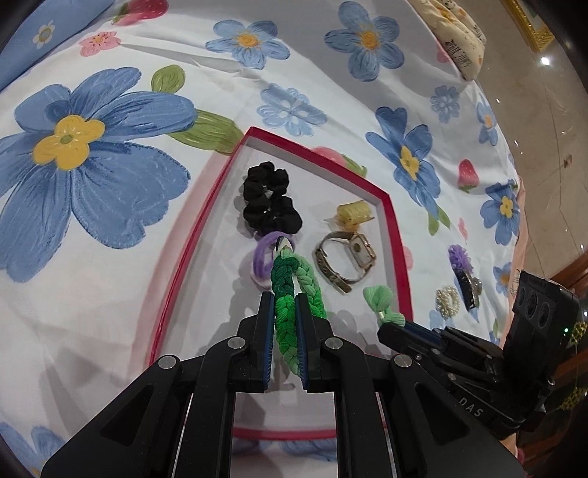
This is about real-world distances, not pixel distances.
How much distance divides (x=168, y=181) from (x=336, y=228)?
179mm

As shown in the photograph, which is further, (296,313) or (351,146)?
(351,146)

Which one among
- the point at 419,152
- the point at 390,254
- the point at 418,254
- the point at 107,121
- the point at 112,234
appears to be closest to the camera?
the point at 112,234

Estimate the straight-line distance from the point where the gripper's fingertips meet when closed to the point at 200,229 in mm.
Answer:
80

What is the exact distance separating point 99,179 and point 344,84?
434 mm

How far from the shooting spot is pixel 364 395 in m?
0.053

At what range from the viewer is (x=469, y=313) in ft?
1.125

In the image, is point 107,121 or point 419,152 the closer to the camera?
point 107,121

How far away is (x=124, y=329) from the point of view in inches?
4.33

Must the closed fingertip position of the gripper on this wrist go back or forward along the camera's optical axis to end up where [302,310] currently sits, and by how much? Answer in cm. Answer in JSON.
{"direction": "back", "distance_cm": 2.5}

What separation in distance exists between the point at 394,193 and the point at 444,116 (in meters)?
0.334

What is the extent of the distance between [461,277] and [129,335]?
1.801 feet

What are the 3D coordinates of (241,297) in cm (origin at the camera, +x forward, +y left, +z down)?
(16.3, 3.1, 4.1)

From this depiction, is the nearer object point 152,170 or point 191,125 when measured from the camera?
point 152,170

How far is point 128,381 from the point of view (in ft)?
0.313

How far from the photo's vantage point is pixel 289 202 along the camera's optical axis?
0.702ft

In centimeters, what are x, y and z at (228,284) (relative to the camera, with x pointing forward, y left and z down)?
(16.3, 4.1, 3.2)

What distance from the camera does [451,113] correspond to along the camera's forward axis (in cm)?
39.7

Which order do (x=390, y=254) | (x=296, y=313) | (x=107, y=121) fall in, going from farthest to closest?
(x=390, y=254), (x=107, y=121), (x=296, y=313)

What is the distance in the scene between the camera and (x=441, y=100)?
14.81 inches

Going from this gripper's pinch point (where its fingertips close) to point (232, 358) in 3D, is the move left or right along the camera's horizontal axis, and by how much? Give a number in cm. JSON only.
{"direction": "left", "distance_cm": 1.8}

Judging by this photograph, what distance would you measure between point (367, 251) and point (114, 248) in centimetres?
22.8

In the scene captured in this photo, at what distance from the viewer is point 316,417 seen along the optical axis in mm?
136

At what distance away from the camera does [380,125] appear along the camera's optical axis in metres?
0.411

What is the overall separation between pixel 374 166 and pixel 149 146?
1.089 ft

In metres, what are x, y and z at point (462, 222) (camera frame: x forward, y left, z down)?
(0.545, -0.563, -0.061)

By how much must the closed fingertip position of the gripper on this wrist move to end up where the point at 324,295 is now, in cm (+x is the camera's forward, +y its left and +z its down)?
(6.8, -3.8, 1.4)
